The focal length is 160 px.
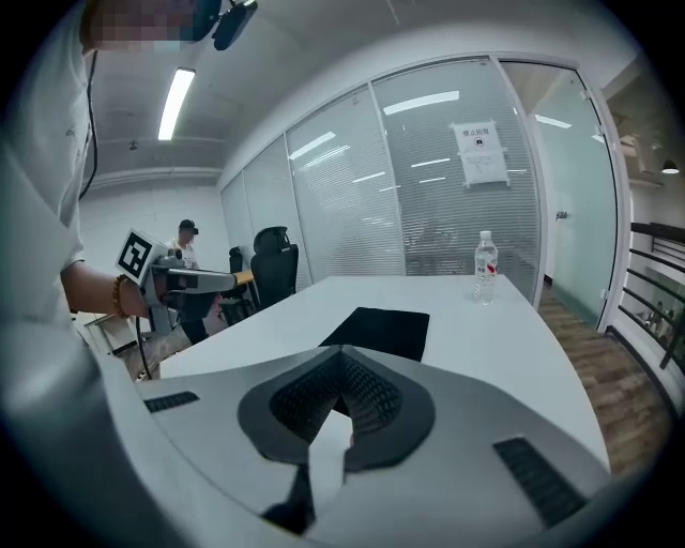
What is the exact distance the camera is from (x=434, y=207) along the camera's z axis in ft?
3.499

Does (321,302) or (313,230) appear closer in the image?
(321,302)

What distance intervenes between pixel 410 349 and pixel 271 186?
2284 mm

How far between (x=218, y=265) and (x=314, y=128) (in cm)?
308.3

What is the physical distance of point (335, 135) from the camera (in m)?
1.271

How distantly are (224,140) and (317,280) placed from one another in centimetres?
313.0

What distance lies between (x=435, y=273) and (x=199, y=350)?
4.846 ft

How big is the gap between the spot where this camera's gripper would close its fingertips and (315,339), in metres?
0.359

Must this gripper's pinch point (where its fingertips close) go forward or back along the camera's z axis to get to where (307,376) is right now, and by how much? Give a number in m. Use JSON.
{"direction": "back", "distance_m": 0.028}

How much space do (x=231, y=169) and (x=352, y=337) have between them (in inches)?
136.36

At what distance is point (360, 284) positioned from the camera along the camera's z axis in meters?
0.840

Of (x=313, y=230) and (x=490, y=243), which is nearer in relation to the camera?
(x=490, y=243)

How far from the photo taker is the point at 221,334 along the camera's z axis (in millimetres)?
506

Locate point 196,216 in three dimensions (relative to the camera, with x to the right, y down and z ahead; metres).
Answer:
(-2.953, -1.093, 2.527)

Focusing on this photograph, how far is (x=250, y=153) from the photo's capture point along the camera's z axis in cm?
194.9

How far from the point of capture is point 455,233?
40.87 inches

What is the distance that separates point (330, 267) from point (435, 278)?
3.859 feet

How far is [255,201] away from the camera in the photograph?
84.21 inches

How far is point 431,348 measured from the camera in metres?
0.314

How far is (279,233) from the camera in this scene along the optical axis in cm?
107.3

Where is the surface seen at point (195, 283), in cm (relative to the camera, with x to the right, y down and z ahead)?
(-21.3, 1.8, 18.7)

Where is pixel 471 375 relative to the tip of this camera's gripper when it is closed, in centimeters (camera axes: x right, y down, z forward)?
(24.0, 13.6, 11.1)

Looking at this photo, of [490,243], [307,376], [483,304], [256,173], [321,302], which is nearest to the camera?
[307,376]

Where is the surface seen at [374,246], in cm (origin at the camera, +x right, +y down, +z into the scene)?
(27.7, -21.4, 141.0)

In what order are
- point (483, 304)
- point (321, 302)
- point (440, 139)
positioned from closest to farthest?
point (483, 304) → point (321, 302) → point (440, 139)

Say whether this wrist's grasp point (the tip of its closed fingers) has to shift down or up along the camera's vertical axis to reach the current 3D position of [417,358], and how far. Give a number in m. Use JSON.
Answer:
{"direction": "down", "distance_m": 0.128}

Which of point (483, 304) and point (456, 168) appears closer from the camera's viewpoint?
point (483, 304)
